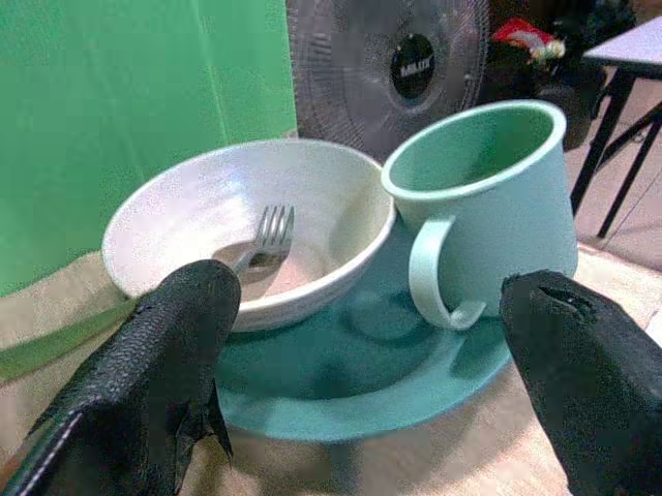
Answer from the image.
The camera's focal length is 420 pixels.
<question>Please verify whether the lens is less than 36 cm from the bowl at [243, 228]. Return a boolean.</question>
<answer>true</answer>
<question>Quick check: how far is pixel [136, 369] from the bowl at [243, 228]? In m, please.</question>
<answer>Approximately 0.223 m.</answer>
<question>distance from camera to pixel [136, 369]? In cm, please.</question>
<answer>Somewhere near 6.1 cm.</answer>
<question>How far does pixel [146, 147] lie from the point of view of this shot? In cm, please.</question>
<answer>Estimated at 30.8 cm.</answer>
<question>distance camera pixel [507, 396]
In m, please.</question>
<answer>The depth is 0.199 m.</answer>
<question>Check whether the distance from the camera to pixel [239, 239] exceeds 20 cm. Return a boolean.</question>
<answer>true</answer>
